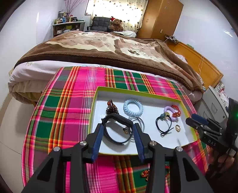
Depth reading at the bed at x=104, y=49? 24.6 inches.
Is the surface at x=117, y=174 further away from the camera than the surface at x=100, y=88? No.
From the camera, how far is the plaid-covered counter at x=62, y=104? 7.6 inches.
What's the distance to the surface at x=191, y=86 from the camera position? 23.8 inches.
Estimate the distance from the camera to the surface at x=116, y=151. 6.1 inches.
Say whether the surface at x=158, y=38 sits closer to the lens than the surface at x=151, y=47 does. No.
What's the distance to the surface at x=157, y=45 from the camera position? 49.7 inches.
